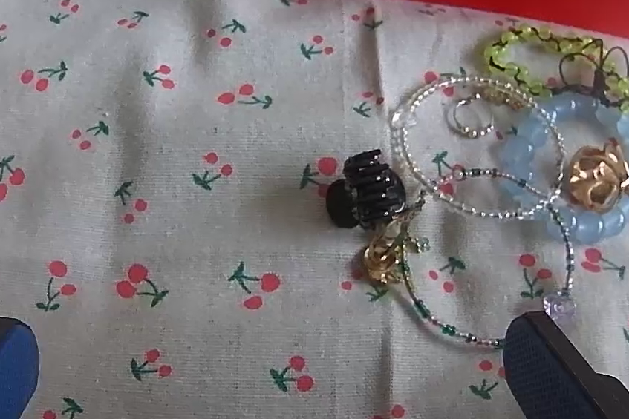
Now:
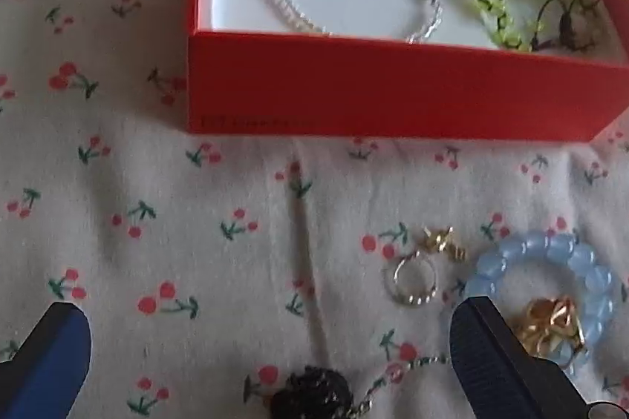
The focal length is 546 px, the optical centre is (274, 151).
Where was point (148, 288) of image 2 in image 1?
[230, 87]
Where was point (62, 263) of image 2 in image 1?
[158, 60]
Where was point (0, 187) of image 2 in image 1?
[113, 10]
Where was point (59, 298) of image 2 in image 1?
[149, 86]
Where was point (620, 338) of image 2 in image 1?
out of view
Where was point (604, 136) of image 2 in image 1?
out of view
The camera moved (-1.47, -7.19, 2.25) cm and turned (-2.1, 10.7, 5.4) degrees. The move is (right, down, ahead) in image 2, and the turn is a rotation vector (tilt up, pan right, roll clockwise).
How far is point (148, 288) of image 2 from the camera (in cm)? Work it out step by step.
Same point in image 1: (230, 87)
Lens distortion: too large to triangulate
Depth by eye ≈ 16.9 cm
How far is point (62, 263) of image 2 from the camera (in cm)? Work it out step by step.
Same point in image 1: (158, 60)
Lens distortion: too large to triangulate
Depth by eye ≈ 16.7 cm
